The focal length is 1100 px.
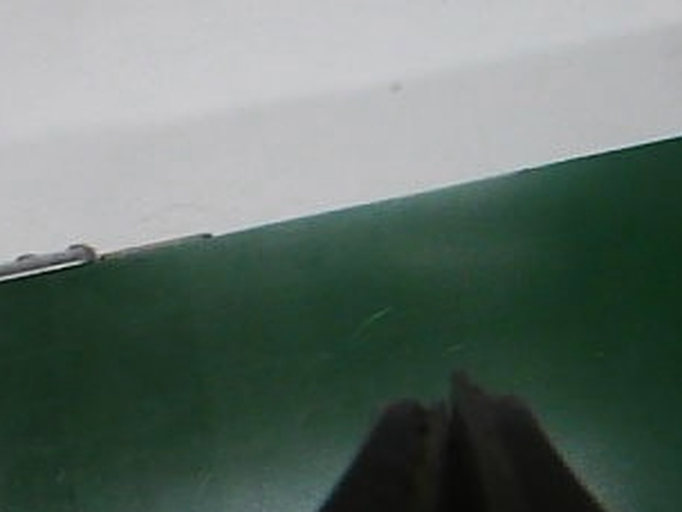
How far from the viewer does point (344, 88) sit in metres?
0.417

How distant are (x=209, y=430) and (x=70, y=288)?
58mm

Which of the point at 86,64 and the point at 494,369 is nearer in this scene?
the point at 494,369

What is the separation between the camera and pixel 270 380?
316 mm

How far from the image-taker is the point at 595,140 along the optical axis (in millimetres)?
407

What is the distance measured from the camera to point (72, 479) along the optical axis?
31.1cm

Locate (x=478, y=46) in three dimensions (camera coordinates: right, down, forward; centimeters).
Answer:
(5.3, -8.1, 42.1)

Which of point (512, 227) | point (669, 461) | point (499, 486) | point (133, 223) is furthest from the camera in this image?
point (133, 223)

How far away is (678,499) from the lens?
30.1 centimetres

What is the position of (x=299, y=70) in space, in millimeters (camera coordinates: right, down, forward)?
(-16, -71, 420)

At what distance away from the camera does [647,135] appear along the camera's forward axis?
16.02 inches

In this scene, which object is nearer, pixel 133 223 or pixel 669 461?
pixel 669 461

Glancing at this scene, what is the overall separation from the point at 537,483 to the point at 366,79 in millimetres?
333

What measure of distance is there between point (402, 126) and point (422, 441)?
1.014 ft

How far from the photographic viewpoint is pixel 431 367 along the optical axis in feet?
1.036

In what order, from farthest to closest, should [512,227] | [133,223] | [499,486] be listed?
1. [133,223]
2. [512,227]
3. [499,486]

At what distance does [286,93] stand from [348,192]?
4.7 centimetres

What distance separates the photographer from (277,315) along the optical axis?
32.2 cm

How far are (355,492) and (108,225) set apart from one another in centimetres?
31.8

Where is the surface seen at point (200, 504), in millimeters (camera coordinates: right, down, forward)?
(-38, 67, 307)

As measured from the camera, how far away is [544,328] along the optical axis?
31.8 centimetres

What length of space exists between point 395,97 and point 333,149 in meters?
0.032

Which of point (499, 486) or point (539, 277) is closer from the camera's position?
point (499, 486)
